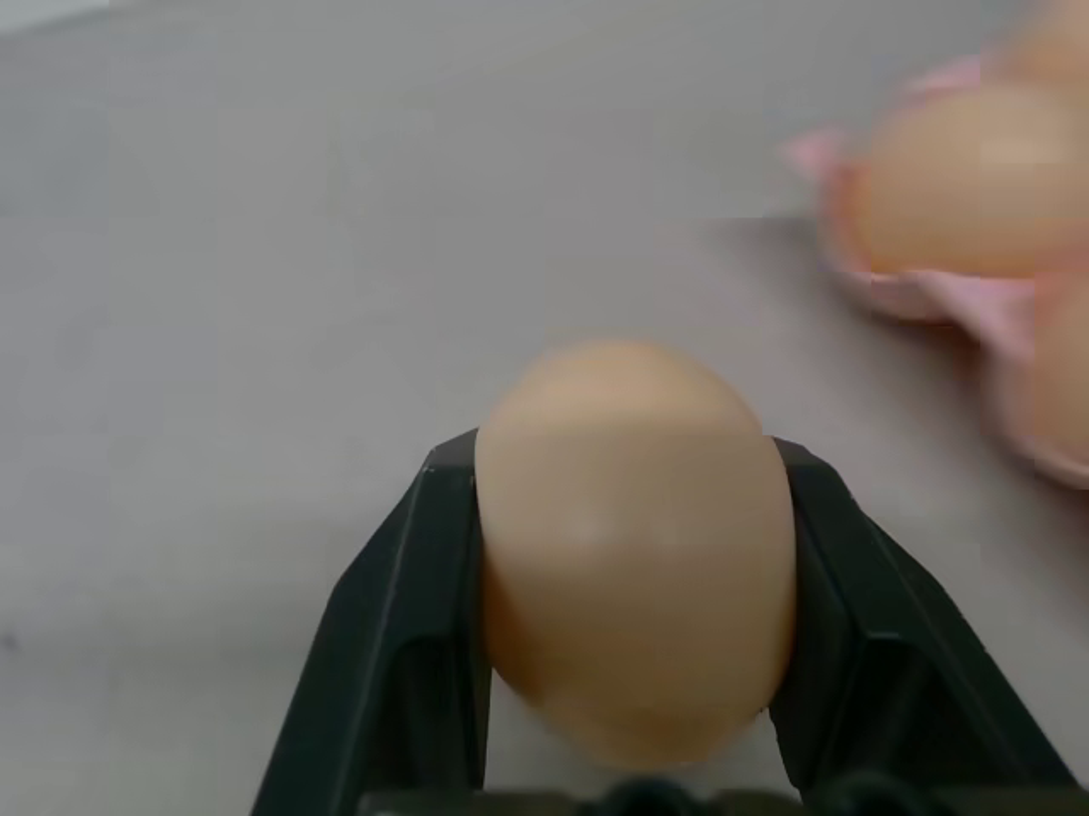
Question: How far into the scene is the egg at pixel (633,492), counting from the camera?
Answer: Roughly 6.6 cm

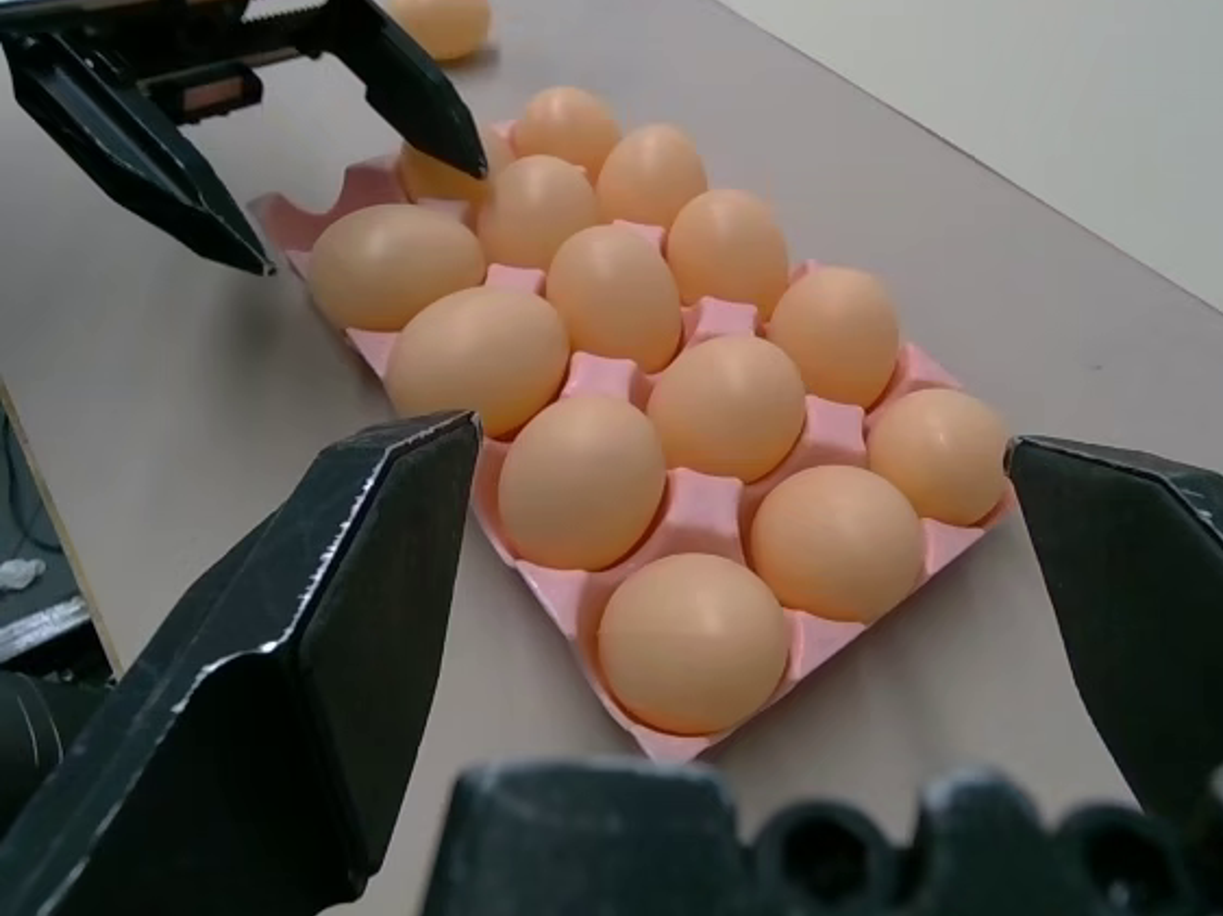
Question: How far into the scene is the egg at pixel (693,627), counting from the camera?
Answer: Roughly 17.9 cm

